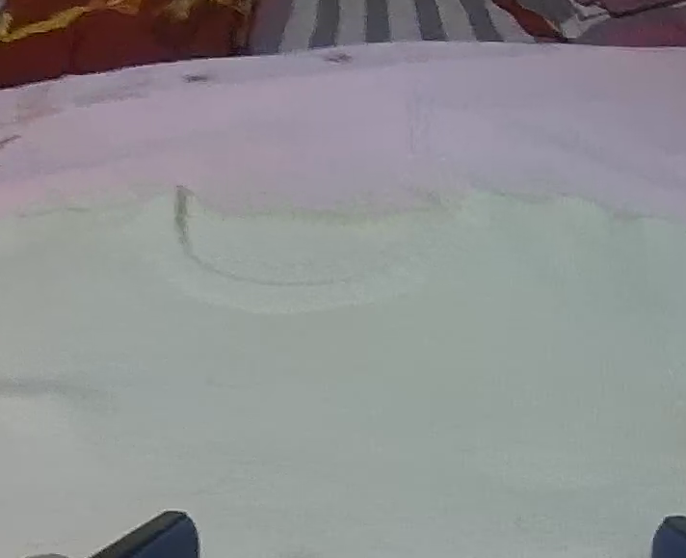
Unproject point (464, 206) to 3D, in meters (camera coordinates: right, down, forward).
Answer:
(0.060, -0.036, 0.354)

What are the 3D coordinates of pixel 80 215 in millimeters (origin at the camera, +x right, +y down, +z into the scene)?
(-142, -36, 370)

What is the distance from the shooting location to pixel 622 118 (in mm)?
427

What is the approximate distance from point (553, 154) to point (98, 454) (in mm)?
287

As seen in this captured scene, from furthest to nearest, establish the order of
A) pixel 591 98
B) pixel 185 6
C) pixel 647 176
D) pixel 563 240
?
pixel 185 6 > pixel 591 98 > pixel 647 176 > pixel 563 240

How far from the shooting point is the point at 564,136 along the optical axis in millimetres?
408

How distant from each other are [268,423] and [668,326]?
0.169m

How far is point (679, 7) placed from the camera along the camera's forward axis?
115.5 cm

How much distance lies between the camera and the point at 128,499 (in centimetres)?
23.3

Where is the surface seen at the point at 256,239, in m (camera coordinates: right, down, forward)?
(-0.041, -0.019, 0.343)

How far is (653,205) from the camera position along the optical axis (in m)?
0.353

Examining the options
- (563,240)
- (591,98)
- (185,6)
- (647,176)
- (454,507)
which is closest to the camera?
(454,507)

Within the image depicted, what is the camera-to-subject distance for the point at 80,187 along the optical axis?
1.285 feet

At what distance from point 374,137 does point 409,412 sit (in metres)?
0.204

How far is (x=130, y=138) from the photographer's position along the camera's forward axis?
0.433m

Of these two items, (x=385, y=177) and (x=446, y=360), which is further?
(x=385, y=177)

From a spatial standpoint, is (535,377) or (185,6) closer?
(535,377)

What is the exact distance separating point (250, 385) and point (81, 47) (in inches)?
41.97

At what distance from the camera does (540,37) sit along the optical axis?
4.078 ft

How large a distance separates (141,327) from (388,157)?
0.560 ft

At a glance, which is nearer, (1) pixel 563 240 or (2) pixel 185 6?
(1) pixel 563 240

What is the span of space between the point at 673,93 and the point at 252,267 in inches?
12.78

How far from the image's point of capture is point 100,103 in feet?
1.567
